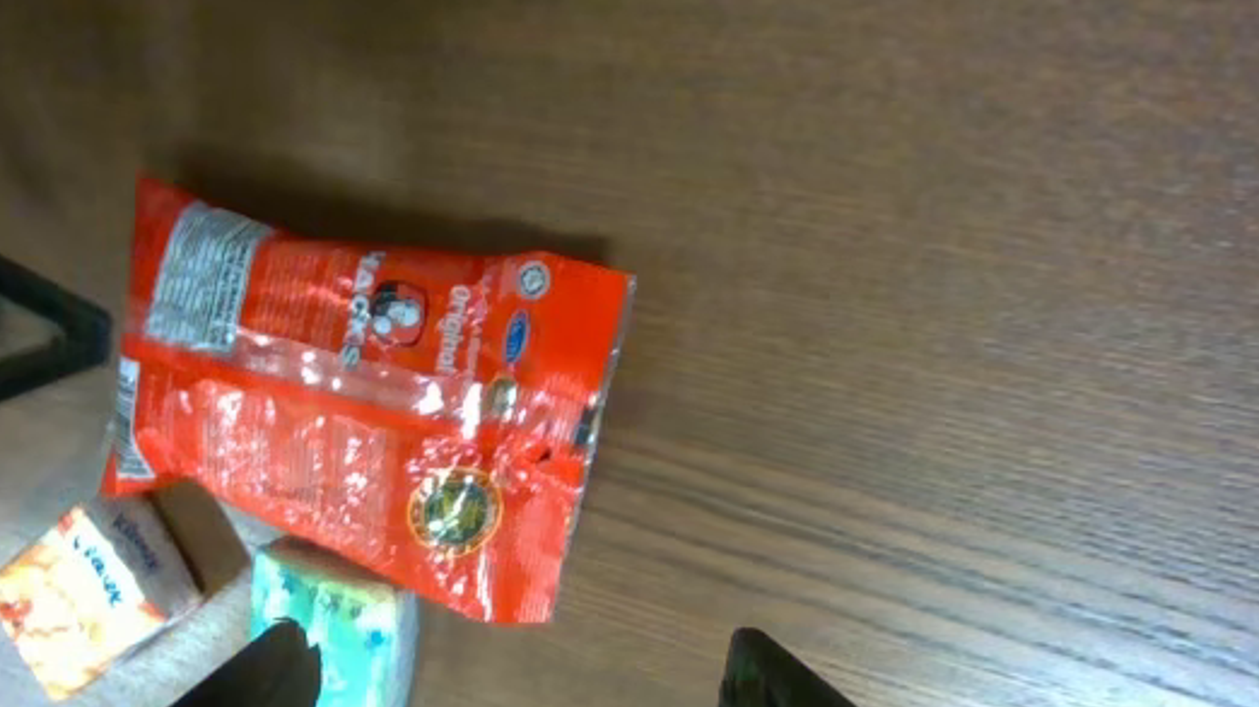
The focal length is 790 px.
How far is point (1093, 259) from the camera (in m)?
0.186
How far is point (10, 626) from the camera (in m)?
0.300
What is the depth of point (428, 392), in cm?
21.4
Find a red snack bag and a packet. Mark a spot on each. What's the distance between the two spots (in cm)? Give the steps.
Red snack bag: pixel (362, 384), depth: about 22.0 cm
Packet: pixel (95, 587), depth: about 28.0 cm
Offset across the image: about 13.1 cm
Depth offset = 28.0 - 22.0 = 6.0 cm
Distance = sqrt(offset across the image^2 + depth offset^2) = sqrt(13.1^2 + 6.0^2) = 14.4 cm
